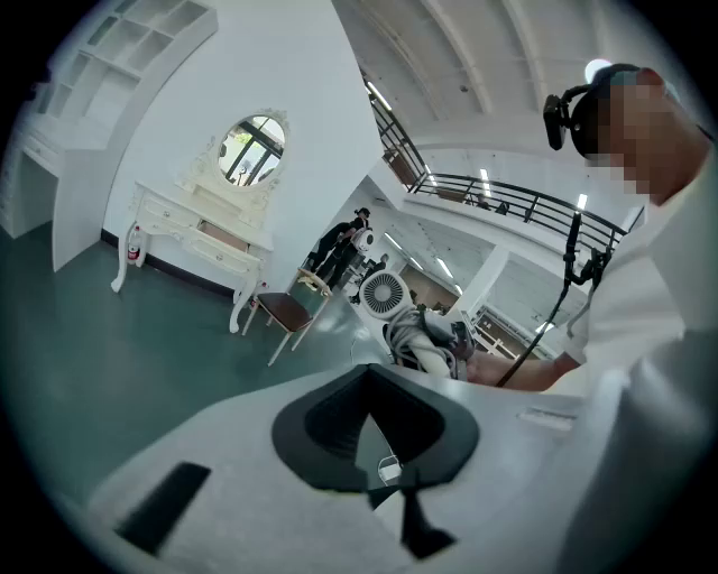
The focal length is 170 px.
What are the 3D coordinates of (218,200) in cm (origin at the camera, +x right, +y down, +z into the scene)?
(-104.1, -61.3, 92.9)

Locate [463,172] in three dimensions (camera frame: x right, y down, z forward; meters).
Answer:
(3.301, -3.688, 4.455)

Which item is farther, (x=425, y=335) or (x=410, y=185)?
(x=410, y=185)

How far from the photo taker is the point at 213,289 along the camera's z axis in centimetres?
129.1

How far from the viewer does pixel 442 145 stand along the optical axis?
3.83 m

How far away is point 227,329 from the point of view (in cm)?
112.7

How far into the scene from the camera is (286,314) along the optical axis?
1158 mm

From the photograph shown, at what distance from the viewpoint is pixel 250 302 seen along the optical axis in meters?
1.50

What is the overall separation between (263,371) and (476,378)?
1336 millimetres

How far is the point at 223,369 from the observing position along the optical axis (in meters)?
0.86

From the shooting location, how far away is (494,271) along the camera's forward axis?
2028 millimetres

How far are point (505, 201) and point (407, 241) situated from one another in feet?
9.31

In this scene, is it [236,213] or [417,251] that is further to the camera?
[417,251]

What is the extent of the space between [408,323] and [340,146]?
1.64m

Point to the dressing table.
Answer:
[196, 229]

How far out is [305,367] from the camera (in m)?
1.40

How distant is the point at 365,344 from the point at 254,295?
165.8 centimetres

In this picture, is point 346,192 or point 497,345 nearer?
point 346,192
